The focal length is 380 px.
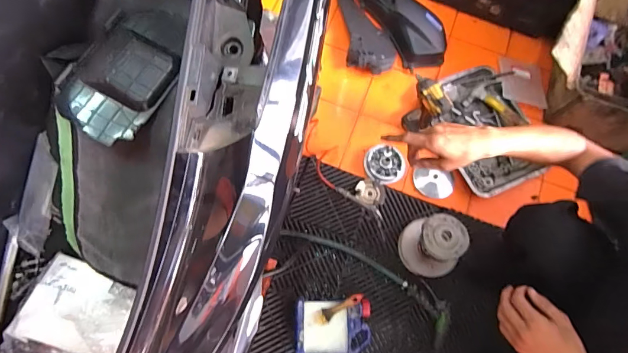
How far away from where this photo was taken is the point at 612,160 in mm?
661

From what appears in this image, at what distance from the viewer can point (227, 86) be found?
34.0 centimetres

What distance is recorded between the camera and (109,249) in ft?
1.52

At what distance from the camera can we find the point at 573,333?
574 mm

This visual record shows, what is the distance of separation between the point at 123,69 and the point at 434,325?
3.015ft

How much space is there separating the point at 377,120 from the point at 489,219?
427 mm

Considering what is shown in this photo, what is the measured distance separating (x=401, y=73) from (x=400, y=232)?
1.605ft

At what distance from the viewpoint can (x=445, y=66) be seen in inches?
53.44

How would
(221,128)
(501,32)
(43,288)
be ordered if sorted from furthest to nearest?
(501,32) > (43,288) > (221,128)

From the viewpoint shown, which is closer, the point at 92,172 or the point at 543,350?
the point at 92,172

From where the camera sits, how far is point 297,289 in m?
1.02

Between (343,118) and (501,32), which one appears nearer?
(343,118)

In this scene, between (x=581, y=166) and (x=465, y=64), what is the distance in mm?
742

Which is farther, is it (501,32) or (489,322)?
(501,32)

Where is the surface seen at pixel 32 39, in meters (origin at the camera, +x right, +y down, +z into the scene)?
(-0.335, -0.163, 0.457)

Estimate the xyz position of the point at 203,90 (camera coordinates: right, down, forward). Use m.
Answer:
(-0.095, -0.074, 0.328)

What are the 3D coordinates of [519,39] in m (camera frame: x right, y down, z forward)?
(0.691, -0.463, 1.289)

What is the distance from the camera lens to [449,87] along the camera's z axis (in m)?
1.18

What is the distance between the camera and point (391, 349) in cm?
99.2

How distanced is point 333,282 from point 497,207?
1.689 feet

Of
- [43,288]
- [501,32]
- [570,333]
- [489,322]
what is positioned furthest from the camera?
[501,32]

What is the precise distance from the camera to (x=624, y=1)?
1092 millimetres

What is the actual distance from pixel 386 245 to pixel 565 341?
1.708 feet
